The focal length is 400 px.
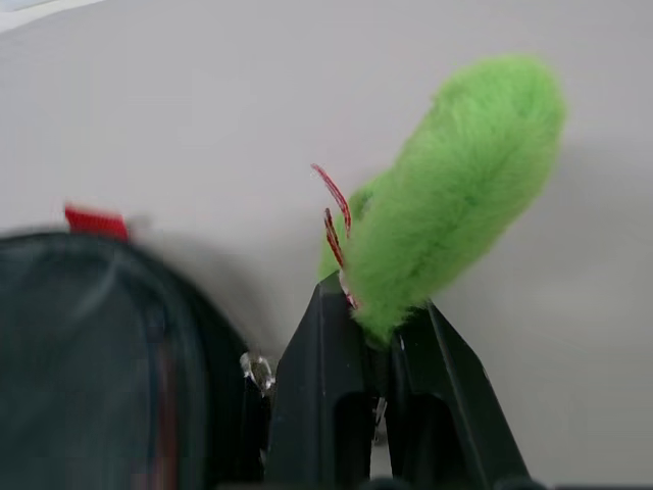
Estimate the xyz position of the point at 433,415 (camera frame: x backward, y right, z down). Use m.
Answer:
(-0.061, 0.017, 0.026)

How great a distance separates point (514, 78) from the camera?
0.064 meters

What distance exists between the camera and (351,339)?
6.5cm

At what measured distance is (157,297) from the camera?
11.9cm

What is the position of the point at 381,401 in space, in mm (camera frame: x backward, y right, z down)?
(-70, 10, 27)

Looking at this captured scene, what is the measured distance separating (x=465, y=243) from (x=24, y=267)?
155 millimetres

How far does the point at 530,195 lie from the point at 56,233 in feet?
0.484

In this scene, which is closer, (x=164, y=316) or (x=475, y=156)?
(x=475, y=156)

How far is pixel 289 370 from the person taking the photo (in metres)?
0.063

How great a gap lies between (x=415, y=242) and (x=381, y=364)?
2.2cm

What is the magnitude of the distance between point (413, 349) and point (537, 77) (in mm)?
48

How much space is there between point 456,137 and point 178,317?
8.9 centimetres

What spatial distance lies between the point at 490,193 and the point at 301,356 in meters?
0.039

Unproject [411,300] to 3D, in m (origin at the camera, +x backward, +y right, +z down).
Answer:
(-0.068, 0.015, 0.009)

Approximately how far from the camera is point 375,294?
6.7 cm

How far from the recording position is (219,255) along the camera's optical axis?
14.9 centimetres

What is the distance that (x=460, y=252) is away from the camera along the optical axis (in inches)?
2.54

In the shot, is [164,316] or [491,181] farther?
[164,316]

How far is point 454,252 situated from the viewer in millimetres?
64

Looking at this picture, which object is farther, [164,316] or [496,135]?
[164,316]

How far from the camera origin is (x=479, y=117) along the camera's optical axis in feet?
0.199
